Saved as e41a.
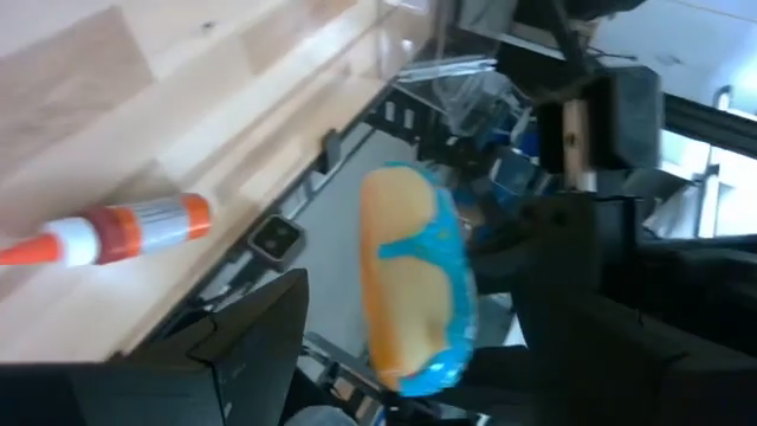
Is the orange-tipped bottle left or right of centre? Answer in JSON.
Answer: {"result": "left"}
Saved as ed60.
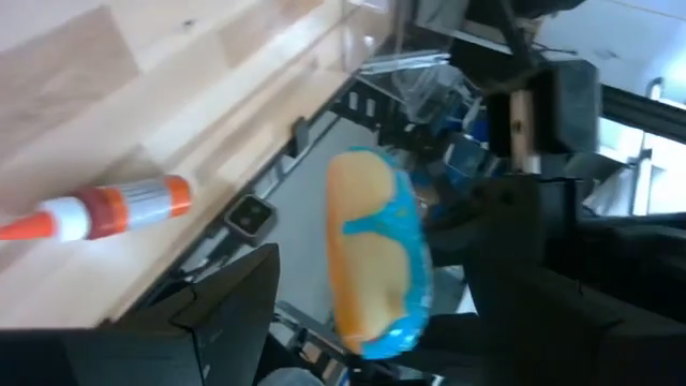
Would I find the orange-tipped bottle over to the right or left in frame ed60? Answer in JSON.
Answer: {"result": "left"}
